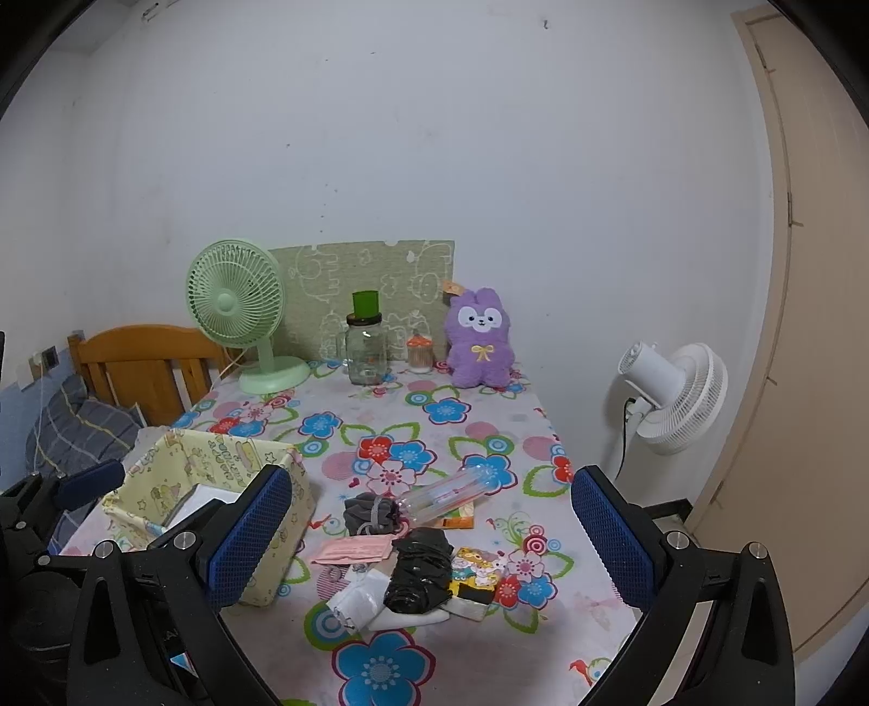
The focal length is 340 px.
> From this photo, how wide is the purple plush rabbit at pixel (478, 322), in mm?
approx. 120 mm
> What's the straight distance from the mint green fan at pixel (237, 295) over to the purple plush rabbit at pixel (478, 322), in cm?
approx. 46.8 cm
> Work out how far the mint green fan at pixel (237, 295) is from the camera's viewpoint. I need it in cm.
approx. 51.2 cm
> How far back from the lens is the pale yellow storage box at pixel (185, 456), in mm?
approx. 342 mm
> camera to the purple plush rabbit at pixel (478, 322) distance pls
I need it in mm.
approx. 668 mm
